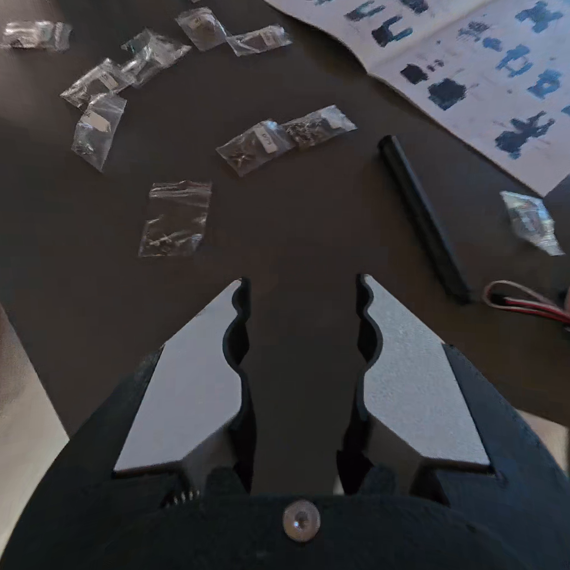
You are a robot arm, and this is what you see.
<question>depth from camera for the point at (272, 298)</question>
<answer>22.2 centimeters</answer>
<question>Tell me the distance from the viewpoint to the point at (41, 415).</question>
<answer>20.8 centimeters</answer>
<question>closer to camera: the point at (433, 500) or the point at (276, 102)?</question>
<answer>The point at (433, 500)</answer>
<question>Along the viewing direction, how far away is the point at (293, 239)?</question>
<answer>24.3 centimeters</answer>
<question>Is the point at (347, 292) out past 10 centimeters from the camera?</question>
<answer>Yes</answer>
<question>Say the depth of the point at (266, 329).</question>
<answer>21.2 centimeters</answer>
